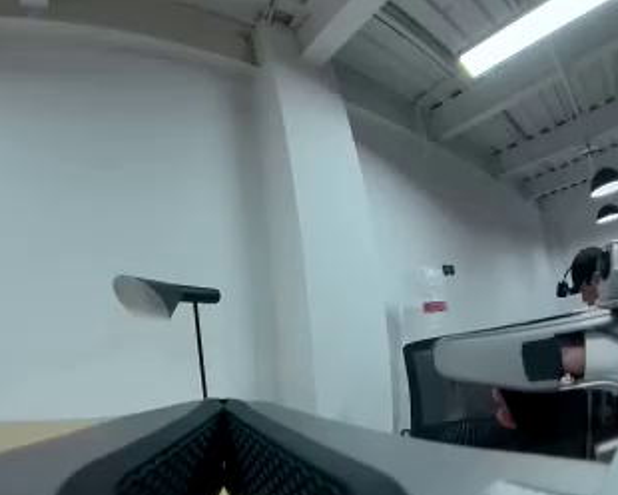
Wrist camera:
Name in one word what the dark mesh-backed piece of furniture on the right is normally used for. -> Sitting
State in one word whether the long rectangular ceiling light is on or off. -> On
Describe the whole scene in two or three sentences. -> The view looks up from a low angle into a room with white walls, a white column and a ceiling with exposed beams and a bright light. A dark object with a rounded, pale end stands on a thin pole to the left, and the dark, textured gripper fingers are at the bottom. On the right, a person wearing a headset is partly visible near a dark mesh-backed chair and a white and grey piece of equipment.
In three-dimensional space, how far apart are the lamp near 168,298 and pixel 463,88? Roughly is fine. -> I get 9 feet.
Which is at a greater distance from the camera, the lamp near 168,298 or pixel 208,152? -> Looks like pixel 208,152.
